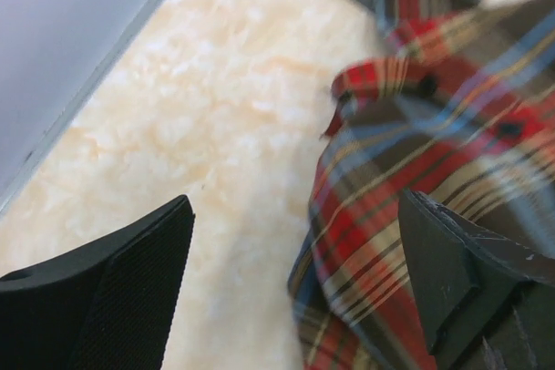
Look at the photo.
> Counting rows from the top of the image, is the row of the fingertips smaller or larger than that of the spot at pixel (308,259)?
The row number is smaller for the fingertips.
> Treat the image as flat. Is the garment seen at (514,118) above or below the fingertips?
In the image, the garment seen at (514,118) is above the fingertips.
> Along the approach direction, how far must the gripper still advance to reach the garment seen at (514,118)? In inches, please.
I'd say 2.4 inches.
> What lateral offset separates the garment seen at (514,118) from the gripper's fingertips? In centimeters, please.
10.9 centimeters to the right to line up with the garment seen at (514,118).
